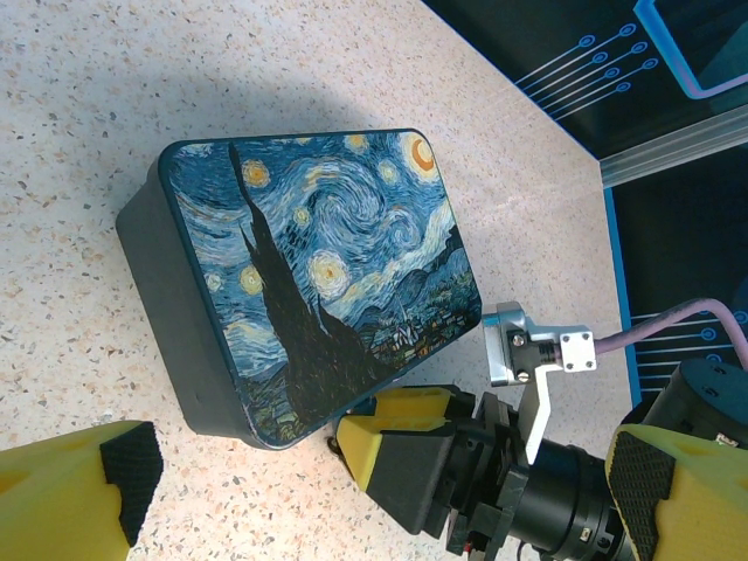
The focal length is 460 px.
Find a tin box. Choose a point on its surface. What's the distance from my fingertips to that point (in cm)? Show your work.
Where the fingertips would meet: pixel (380, 446), depth: about 9.3 cm
Tin box: pixel (314, 275), depth: about 20.7 cm
Forward = object depth - fingertip depth = 20.7 - 9.3 = 11.4 cm
Right of the fingertips: about -2.8 cm
Down from the fingertips: about -3.6 cm
Total distance = sqrt(forward^2 + right^2 + down^2) = sqrt(11.4^2 + (-2.8)^2 + (-3.6)^2) = 12.3 cm
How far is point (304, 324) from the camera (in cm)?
19.8
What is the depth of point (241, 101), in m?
0.29
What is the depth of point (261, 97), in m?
0.30
